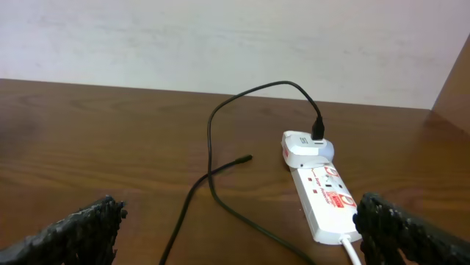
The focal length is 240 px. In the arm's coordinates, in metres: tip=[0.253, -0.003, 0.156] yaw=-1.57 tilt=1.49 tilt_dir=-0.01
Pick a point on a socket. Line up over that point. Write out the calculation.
Socket: pixel (322, 195)
Going straight down, the gripper lands: below the image
Gap right in the image ≈ 0.121 m
Gap up in the image ≈ 0.158 m
Image right, in the arm's axes = (cos(yaw), sin(yaw)) = (cos(-1.57), sin(-1.57)) = (0.001, -1.000)
Image up, in the arm's axes = (-sin(yaw), cos(yaw)) = (1.000, 0.001)
Move = gap right * image right + gap up * image up = 0.121 * (0.001, -1.000) + 0.158 * (1.000, 0.001) = (0.158, -0.121) m
Target = tip + move = (0.253, -0.003) + (0.158, -0.121) = (0.411, -0.124) m
Distance to move = sqrt(0.158^2 + (-0.121)^2) = 0.199 m
Lined up to begin with (within 0.02 m)? 0.199 >= 0.02, so no
